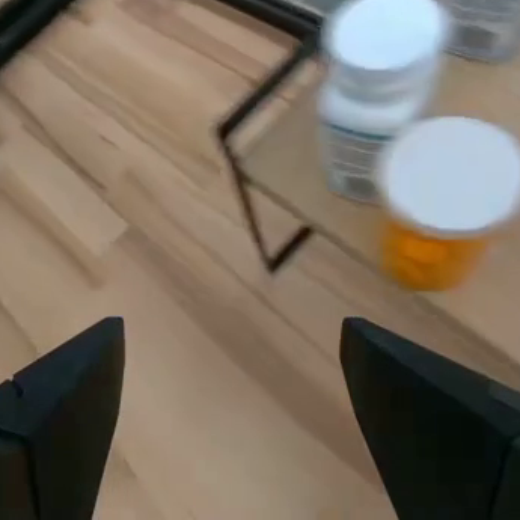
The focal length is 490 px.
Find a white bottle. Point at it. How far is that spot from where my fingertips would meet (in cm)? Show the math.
Where the fingertips would meet: at (239, 336), depth ≈ 10.9 cm
White bottle: at (385, 30), depth ≈ 17.2 cm
Forward = object depth - fingertip depth = 17.2 - 10.9 = 6.3 cm
Right of the fingertips ≈ 5.8 cm
Down from the fingertips ≈ -9.7 cm
Straight-line distance = √(forward² + right² + down²) = √(6.3² + 5.8² + (-9.7)²) = 12.9 cm
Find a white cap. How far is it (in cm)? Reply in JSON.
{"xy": [455, 174], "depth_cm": 16.1}
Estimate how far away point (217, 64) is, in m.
0.507
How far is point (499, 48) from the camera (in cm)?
24.0
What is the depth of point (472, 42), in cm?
24.2
